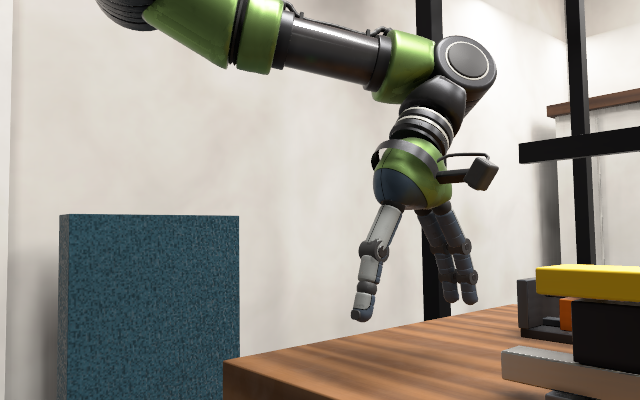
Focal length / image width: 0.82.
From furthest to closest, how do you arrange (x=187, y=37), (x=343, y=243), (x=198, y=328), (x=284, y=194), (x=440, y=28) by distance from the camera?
(x=343, y=243) → (x=284, y=194) → (x=440, y=28) → (x=198, y=328) → (x=187, y=37)

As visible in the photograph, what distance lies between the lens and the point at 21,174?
1.47 meters

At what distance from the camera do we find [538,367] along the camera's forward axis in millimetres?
398

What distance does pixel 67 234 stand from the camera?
52.30 inches

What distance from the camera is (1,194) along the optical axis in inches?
54.46

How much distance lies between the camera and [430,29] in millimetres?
1632

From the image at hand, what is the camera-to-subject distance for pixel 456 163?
2.85 meters

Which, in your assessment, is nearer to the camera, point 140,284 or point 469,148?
point 140,284

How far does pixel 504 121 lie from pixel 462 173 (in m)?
2.95

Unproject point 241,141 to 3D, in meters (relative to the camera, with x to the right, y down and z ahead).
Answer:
(-0.291, -0.217, 1.955)

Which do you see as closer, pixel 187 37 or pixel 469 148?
pixel 187 37

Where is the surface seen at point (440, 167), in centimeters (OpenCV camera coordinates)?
(11.5, -3.1, 50.2)

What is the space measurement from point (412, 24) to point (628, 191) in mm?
1575

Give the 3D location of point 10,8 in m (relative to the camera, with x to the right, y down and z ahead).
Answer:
(-0.836, -0.517, 1.421)

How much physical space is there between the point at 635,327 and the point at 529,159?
1.79m

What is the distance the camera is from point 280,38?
1.680 feet

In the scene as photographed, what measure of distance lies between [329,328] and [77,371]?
1.09 meters

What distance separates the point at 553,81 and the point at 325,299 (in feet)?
8.28

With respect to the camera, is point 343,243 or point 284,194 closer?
point 284,194

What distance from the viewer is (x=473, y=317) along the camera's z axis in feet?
2.66

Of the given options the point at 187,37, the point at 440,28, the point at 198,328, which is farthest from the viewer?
the point at 440,28

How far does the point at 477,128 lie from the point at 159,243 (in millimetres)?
2113

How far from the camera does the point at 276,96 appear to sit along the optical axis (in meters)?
2.07
